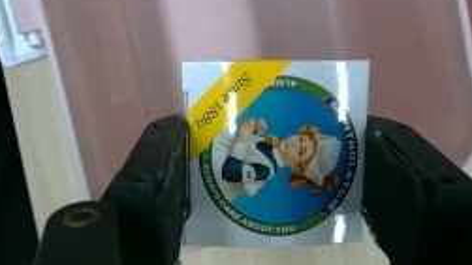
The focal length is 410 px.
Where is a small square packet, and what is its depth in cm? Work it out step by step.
Location: (275, 111)
Opposite edges: (275, 61), (275, 245)
Span in the image = 245 − 61 = 184 px
Real span ≈ 4.6 cm
Depth = focal length × real span / span in the image = 410 × 4.6 / 184 = 10.2 cm
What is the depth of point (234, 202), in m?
0.102
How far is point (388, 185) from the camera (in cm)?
8.6
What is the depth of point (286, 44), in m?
0.276
